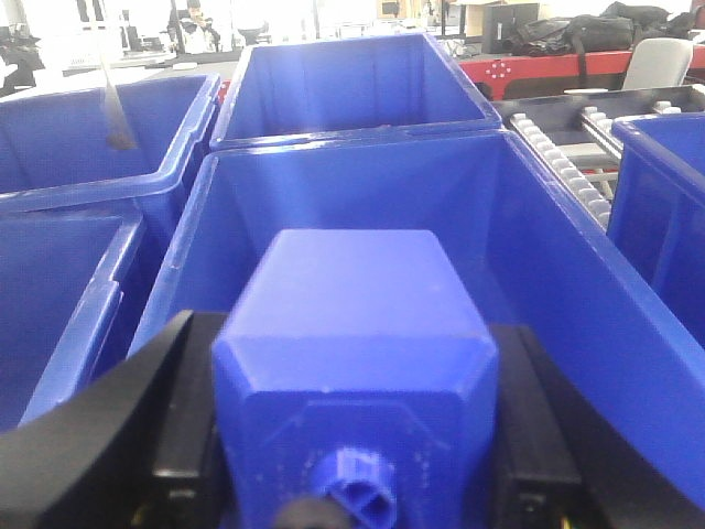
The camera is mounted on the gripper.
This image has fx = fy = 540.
The segment joining the open blue bin seen at 364,186 and pixel 115,319 has a length of 32.0 centimetres.
The real-world distance between pixel 398,92 and pixel 402,177 is approximately 44.9 centimetres.
Relative to the open blue bin seen at 364,186, pixel 539,50 is further back by 177.4 centimetres.
The estimated depth of pixel 402,177 from the camera is 63.0 centimetres.
The distance separating pixel 537,436 and pixel 539,50 is roughly 262.7 centimetres.
